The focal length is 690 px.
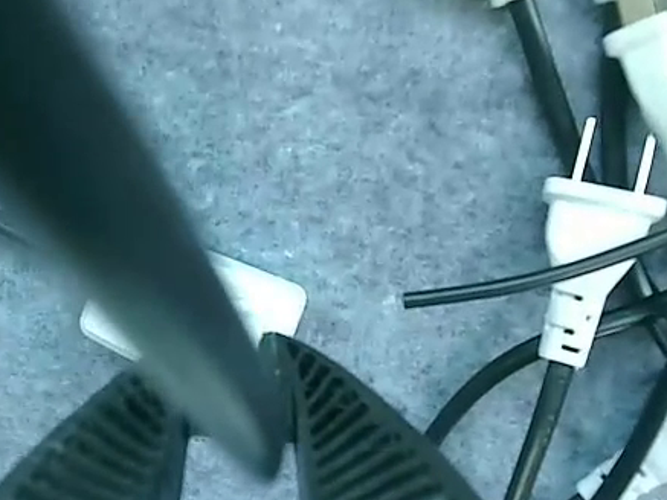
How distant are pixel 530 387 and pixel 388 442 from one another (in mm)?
79

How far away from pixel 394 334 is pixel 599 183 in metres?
0.058

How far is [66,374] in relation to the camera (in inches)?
7.19

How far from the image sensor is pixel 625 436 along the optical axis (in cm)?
16.8

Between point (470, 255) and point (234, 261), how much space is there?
0.188ft

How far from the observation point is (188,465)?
18.2cm

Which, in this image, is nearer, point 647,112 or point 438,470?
point 438,470

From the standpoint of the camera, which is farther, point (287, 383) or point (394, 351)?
point (394, 351)

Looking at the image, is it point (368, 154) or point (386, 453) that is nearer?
point (386, 453)

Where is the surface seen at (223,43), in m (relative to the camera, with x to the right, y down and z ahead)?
(-0.026, -0.050, 0.163)

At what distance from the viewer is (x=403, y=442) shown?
0.325ft

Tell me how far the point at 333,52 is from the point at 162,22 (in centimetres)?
4.2

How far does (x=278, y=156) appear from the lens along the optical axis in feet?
0.544

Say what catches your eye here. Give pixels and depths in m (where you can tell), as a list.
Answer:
- black cable [14,134]
- white outlet socket [260,301]: 0.166 m
- loose two-prong plug [600,223]: 0.144 m

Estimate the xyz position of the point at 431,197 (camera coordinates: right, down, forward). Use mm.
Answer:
(23, -12, 163)

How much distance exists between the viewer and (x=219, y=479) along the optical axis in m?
0.182

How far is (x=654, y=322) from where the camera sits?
156mm

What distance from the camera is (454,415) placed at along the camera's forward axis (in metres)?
0.165
